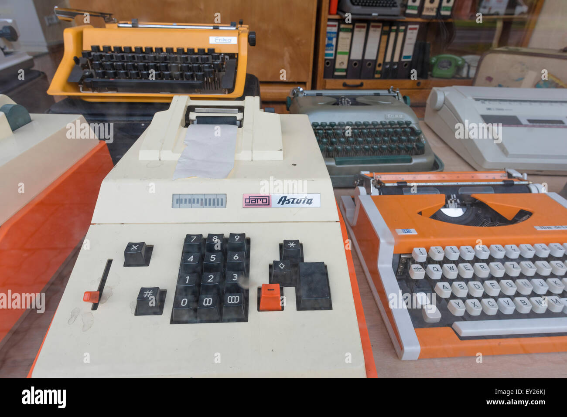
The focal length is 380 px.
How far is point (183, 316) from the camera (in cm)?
30.6
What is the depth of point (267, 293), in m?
0.313
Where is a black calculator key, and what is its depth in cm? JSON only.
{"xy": [313, 287], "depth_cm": 31.9}
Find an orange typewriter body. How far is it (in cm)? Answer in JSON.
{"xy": [151, 39], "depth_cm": 65.4}
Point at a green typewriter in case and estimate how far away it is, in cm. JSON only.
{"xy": [364, 131], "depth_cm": 63.6}
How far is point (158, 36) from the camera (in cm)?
65.4
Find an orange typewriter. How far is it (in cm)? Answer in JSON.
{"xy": [151, 60], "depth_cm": 64.3}
